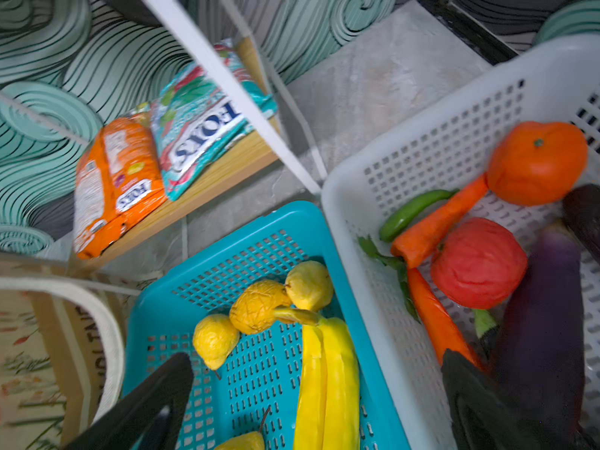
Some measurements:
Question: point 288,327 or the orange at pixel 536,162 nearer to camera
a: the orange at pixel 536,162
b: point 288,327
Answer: a: the orange at pixel 536,162

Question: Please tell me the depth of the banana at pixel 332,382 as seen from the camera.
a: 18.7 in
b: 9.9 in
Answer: b: 9.9 in

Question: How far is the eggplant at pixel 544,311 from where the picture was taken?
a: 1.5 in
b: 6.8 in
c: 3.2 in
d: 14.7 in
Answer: b: 6.8 in

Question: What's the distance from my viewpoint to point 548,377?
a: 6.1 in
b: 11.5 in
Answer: a: 6.1 in

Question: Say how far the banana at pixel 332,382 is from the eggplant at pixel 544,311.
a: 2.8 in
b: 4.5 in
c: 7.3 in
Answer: c: 7.3 in

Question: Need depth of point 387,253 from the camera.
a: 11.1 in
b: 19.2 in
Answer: a: 11.1 in

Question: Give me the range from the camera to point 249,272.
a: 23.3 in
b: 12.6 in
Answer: b: 12.6 in

